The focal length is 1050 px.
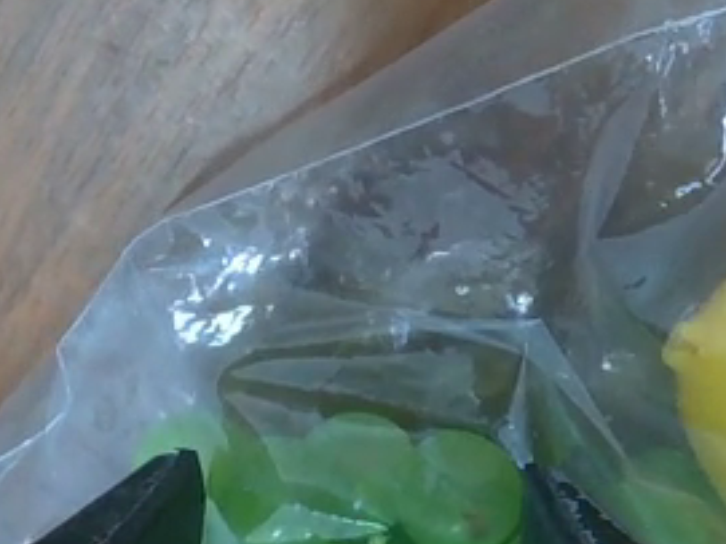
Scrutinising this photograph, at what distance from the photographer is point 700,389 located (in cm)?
14.3

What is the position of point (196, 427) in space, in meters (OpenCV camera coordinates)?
(-0.027, 0.025, 0.169)

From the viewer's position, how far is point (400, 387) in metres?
0.163

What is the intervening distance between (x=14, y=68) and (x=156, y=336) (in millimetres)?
46

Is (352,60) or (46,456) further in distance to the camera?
(46,456)

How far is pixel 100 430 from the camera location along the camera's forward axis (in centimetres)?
18.0

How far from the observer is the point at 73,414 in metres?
0.182

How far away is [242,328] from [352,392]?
0.020 metres

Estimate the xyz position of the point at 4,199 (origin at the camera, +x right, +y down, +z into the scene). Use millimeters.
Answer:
(-57, -11, 170)

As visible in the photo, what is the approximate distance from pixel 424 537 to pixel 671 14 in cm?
8.2

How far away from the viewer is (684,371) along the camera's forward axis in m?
0.147

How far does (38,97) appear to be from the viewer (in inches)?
6.36

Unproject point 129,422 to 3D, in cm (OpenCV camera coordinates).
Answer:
(-3.9, 2.5, 17.7)

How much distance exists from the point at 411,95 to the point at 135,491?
0.220 feet

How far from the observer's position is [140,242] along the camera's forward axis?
0.169 metres

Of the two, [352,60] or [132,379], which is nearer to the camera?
[352,60]

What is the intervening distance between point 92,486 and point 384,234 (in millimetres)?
71

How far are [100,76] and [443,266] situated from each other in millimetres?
59

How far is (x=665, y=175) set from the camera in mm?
148

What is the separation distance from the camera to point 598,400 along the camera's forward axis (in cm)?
15.6
